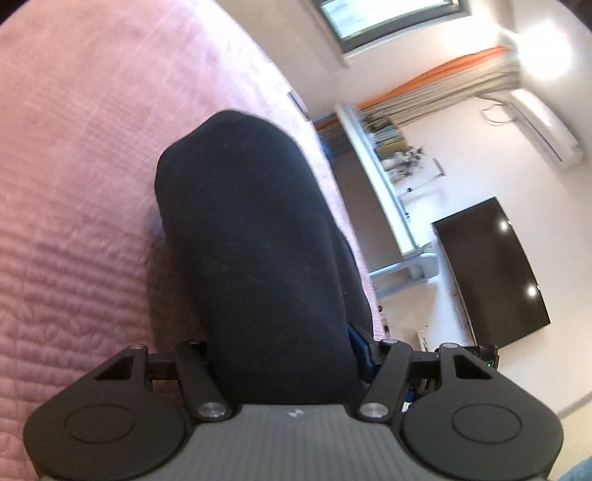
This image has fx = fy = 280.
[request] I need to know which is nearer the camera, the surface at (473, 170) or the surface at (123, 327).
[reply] surface at (123, 327)
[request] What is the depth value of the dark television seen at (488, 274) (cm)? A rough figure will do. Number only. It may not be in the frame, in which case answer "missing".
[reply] 145
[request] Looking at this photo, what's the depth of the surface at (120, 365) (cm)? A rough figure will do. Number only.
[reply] 8
